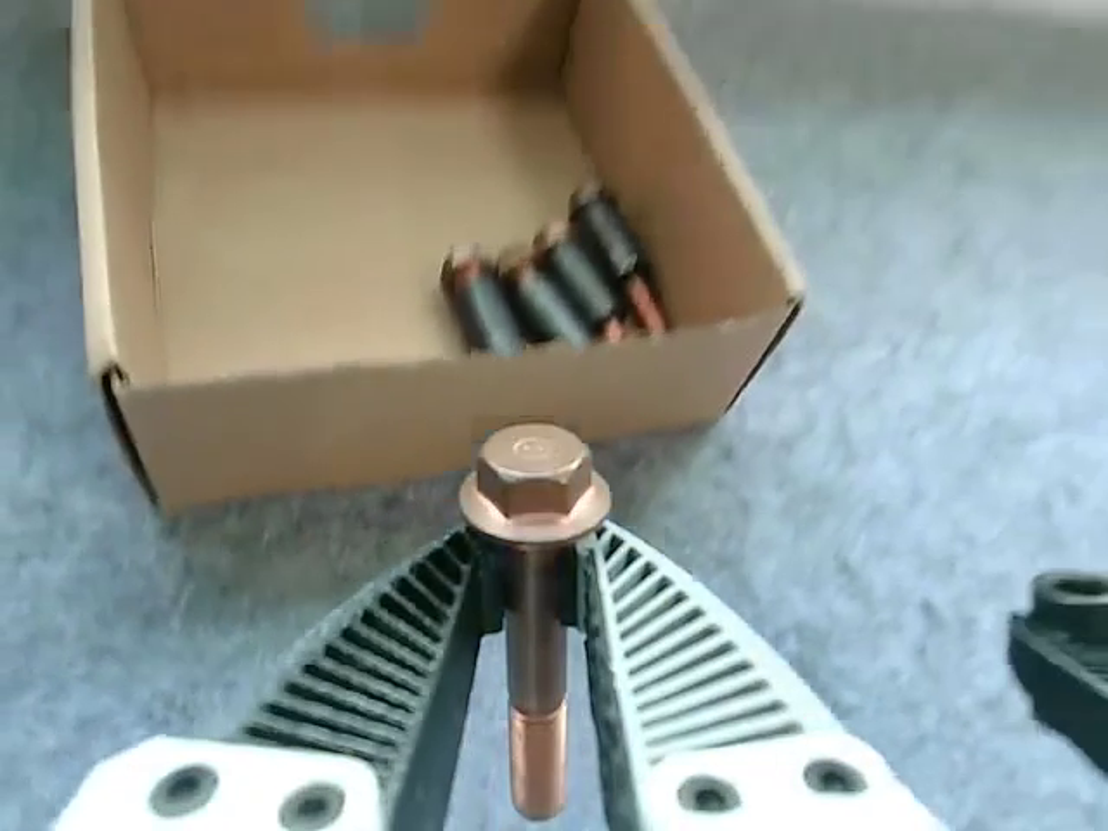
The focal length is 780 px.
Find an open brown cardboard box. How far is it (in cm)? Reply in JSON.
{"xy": [435, 418], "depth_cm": 20.3}
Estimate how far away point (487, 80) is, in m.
0.319
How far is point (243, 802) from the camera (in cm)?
6.8
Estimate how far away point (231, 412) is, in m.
0.174
